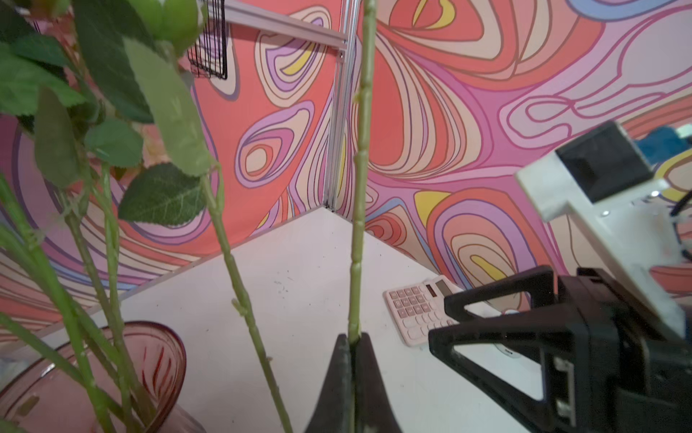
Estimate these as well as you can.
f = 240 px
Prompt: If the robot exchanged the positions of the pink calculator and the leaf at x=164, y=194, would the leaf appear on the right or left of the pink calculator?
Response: Right.

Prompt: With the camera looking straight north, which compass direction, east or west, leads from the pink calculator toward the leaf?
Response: West.

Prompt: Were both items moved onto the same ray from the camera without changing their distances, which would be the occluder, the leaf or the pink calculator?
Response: The leaf.

